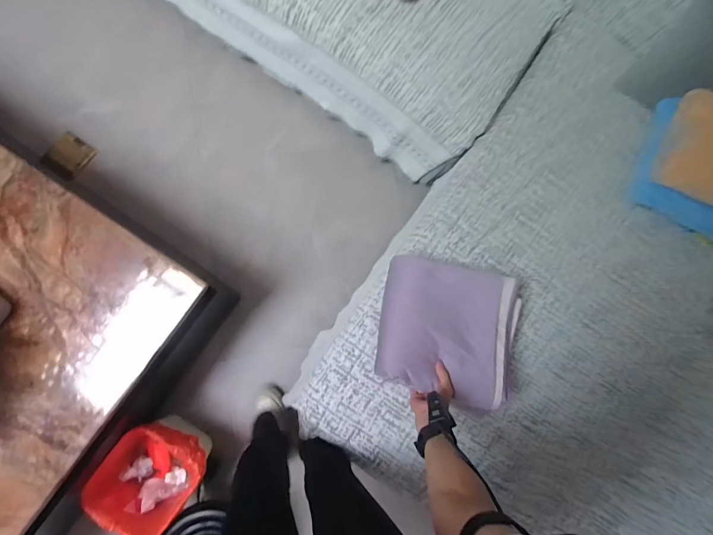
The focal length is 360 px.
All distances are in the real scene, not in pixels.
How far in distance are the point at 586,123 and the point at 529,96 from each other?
0.550 ft

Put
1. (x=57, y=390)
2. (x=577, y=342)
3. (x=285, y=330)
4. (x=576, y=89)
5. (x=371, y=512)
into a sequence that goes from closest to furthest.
(x=371, y=512)
(x=57, y=390)
(x=577, y=342)
(x=576, y=89)
(x=285, y=330)

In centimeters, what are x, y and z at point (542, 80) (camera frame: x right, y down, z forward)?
(53.0, -53.4, 103.1)

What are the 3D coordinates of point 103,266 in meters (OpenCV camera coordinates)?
(-0.558, -0.002, 0.797)

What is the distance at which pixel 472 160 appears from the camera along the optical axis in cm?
97.6

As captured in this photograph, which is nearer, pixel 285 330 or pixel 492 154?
pixel 492 154

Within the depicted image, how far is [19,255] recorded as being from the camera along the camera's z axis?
779 mm

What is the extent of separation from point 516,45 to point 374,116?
439 millimetres

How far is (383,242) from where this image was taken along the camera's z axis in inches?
52.07

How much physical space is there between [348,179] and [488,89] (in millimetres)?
553

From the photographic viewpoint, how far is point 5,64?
124.3 centimetres

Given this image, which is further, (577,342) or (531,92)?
(531,92)

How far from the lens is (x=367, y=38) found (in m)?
0.953

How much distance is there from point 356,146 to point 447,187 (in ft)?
1.661

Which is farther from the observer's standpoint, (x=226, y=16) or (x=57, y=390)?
(x=226, y=16)

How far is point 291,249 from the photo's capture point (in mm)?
1269

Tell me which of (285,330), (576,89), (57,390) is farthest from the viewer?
(285,330)

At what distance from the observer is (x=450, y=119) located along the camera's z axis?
0.992 meters

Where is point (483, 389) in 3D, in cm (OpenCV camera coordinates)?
(24.7, 23.7, 70.0)

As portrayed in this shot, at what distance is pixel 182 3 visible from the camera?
3.864 ft

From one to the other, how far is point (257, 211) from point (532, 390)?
101.7 centimetres

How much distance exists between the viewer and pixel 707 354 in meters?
0.979

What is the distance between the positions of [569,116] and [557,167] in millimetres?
153
